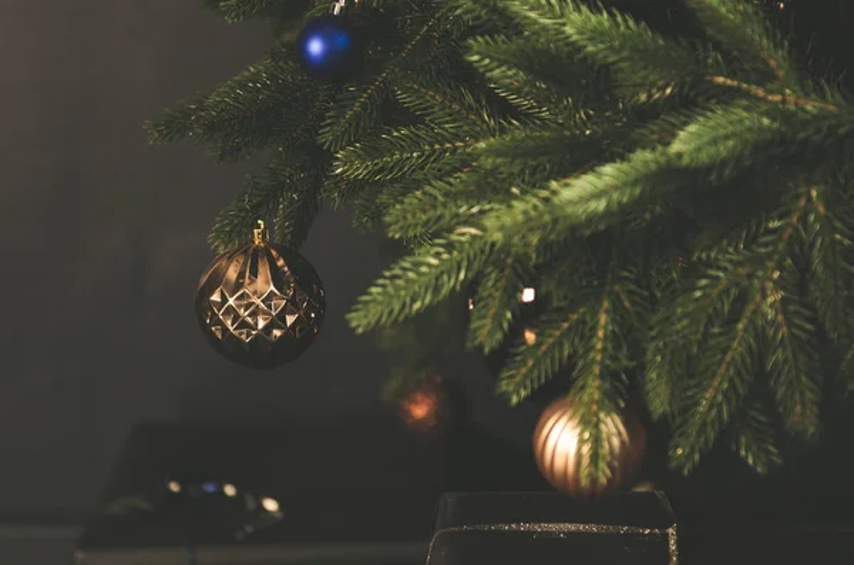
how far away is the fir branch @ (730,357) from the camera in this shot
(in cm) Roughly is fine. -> 79 centimetres
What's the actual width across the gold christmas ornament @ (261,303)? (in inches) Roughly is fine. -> 3 inches
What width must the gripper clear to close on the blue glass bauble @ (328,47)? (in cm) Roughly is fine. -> 4 centimetres
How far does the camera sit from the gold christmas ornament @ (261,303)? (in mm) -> 1082 millimetres
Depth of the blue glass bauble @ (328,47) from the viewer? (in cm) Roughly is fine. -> 95 centimetres
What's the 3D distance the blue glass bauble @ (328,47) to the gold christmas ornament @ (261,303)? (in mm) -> 208 millimetres
